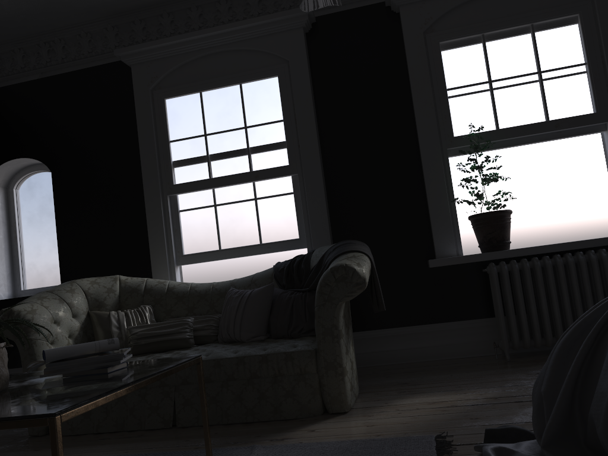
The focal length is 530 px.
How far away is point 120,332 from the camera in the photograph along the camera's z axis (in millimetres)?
4262

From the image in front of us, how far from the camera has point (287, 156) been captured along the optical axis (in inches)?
202

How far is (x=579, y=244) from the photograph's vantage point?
438 centimetres

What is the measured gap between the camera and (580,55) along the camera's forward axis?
15.3ft

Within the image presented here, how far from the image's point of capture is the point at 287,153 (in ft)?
16.9

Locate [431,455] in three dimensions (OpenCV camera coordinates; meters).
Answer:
(0.58, 0.98, 2.37)

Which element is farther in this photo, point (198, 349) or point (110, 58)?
point (110, 58)

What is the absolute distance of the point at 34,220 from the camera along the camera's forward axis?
6.14 meters

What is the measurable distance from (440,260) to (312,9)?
3.05m

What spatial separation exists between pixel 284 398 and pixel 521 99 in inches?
133

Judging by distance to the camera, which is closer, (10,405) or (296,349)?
(10,405)

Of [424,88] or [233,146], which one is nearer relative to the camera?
[424,88]

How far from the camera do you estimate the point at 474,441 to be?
2.51 meters

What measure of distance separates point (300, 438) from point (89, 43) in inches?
191

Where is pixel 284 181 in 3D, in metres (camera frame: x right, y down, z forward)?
(-0.20, -0.56, 5.19)

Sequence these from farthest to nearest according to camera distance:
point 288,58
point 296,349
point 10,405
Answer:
1. point 288,58
2. point 296,349
3. point 10,405

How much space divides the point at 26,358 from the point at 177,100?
2.88 meters

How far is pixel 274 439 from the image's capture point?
9.70ft

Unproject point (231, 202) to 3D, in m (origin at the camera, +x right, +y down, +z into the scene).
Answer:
(-0.73, -0.36, 5.28)

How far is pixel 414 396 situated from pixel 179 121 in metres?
3.55

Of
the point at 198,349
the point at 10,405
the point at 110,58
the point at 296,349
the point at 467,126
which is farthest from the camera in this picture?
the point at 110,58

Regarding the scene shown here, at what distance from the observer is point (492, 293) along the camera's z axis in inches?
181

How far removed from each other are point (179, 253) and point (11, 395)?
11.1 ft
